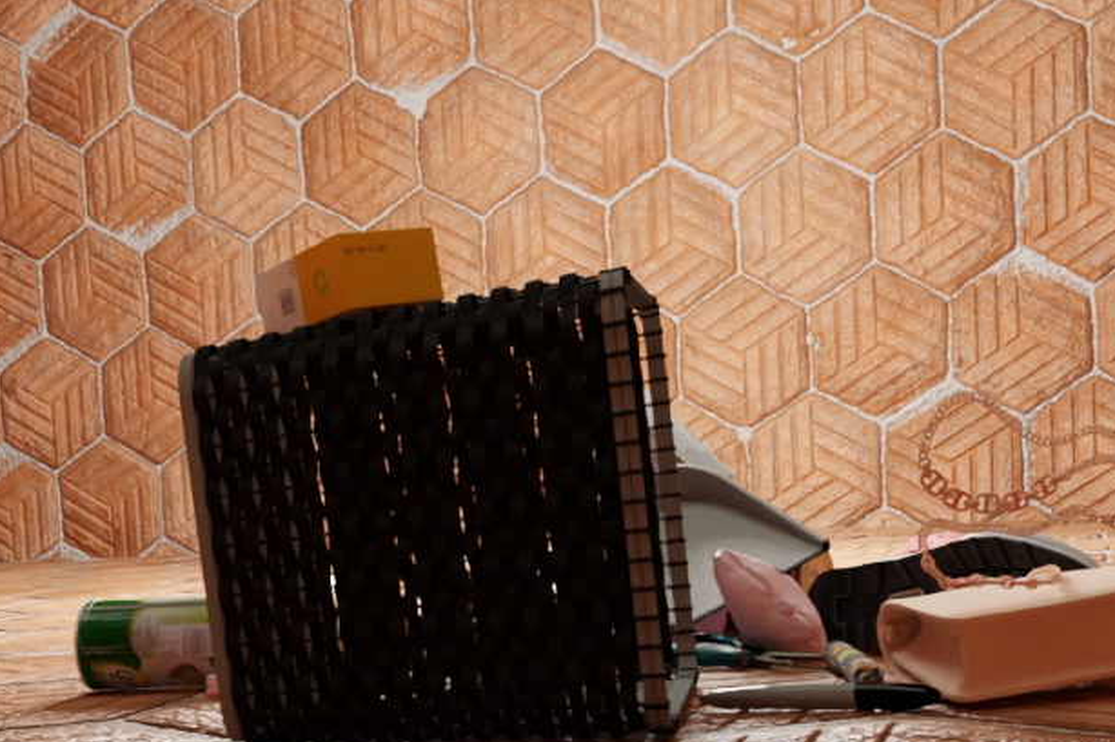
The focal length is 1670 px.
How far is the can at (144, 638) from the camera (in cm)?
121.5
